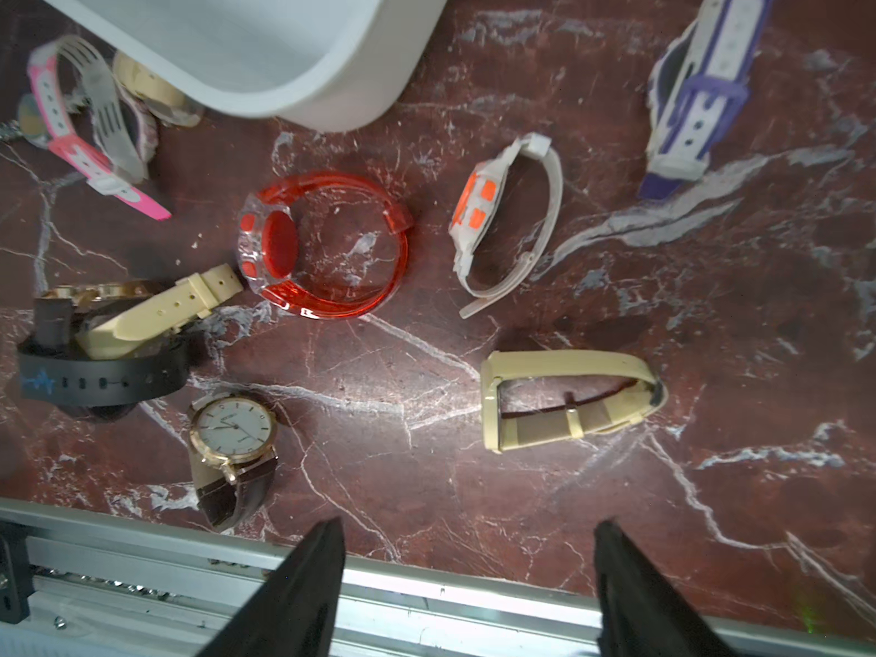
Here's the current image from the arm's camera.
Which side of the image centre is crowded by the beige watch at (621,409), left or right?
right

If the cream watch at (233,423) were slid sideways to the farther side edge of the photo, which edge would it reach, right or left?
right

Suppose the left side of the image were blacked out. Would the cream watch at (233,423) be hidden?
yes

